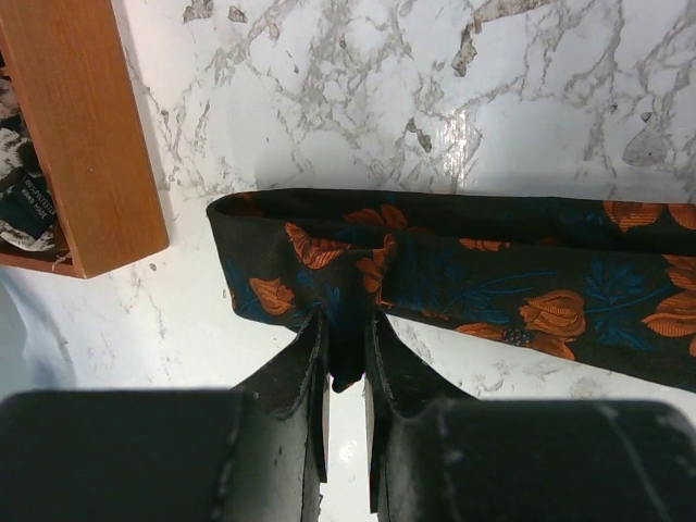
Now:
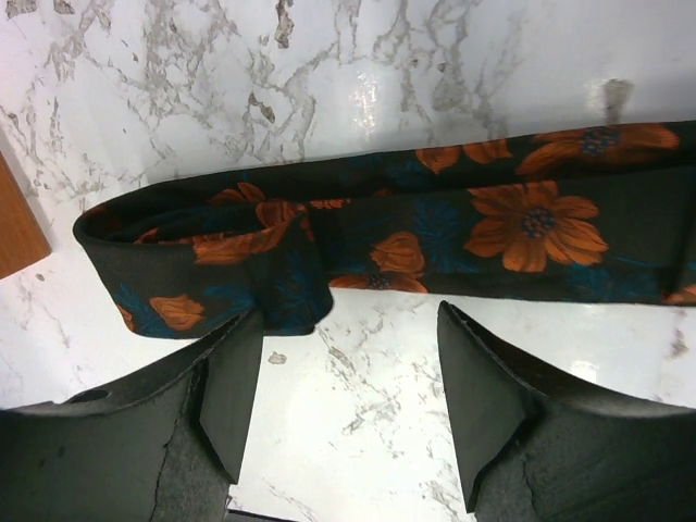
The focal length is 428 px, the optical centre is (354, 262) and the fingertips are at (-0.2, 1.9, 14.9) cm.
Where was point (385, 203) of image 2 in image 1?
[553, 255]
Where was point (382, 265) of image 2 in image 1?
[530, 323]
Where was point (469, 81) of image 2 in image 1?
[678, 135]
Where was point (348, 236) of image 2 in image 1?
[497, 284]
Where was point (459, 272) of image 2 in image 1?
[625, 347]
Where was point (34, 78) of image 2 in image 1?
[193, 80]
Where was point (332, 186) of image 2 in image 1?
[487, 225]
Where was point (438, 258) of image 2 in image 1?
[604, 326]
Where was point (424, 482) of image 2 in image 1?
out of view
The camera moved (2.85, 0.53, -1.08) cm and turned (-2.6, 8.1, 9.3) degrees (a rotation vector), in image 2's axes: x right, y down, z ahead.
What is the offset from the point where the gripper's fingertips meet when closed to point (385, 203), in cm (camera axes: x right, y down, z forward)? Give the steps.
Match in image 1: (553, 255)
Lens distortion: small
Corrected for the turn = (553, 255) rotated by (2.6, -8.1, -9.3) degrees = (479, 211)
Disparity in x = 479 − 385 = 94 px
Pixels from centre = 479 − 354 = 125 px
Depth = (focal length × move right − pixels from centre × move ahead) ÷ disparity = (428 × 2.85 − 125 × (-1.08)) ÷ 94 = (1219.8 − (-135)) ÷ 94 = 1354.8 ÷ 94 = 14.4 cm
Right of the camera = (x − centre x) × depth ÷ focal length = (385 − 354) × 14.4 ÷ 428 = 1.0 cm
Down from the camera = (y − centre y) × depth ÷ focal length = (203 − 262) × 14.4 ÷ 428 = -2.0 cm
From the fingertips = (right, down, depth) − fingertips = (1.0, -2.0, 14.4) − (-0.2, 1.9, 14.9) = (1.2, -3.9, -0.5) cm
Between the fingers? no
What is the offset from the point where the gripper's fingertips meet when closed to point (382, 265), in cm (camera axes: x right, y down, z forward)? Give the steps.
Match in image 1: (530, 323)
Lens distortion: small
Corrected for the turn = (530, 323) rotated by (2.6, -8.1, -9.3) degrees = (468, 278)
Disparity in x = 468 − 382 = 86 px
Pixels from centre = 468 − 354 = 114 px
Depth = (focal length × move right − pixels from centre × move ahead) ÷ disparity = (428 × 2.85 − 114 × (-1.08)) ÷ 86 = (1219.8 − (-123.12)) ÷ 86 = 1342.92 ÷ 86 = 15.6 cm
Right of the camera = (x − centre x) × depth ÷ focal length = (382 − 354) × 15.6 ÷ 428 = 1.0 cm
Down from the camera = (y − centre y) × depth ÷ focal length = (265 − 262) × 15.6 ÷ 428 = 0.1 cm
From the fingertips = (right, down, depth) − fingertips = (1.0, 0.1, 15.6) − (-0.2, 1.9, 14.9) = (1.2, -1.8, 0.7) cm
Between the fingers? no
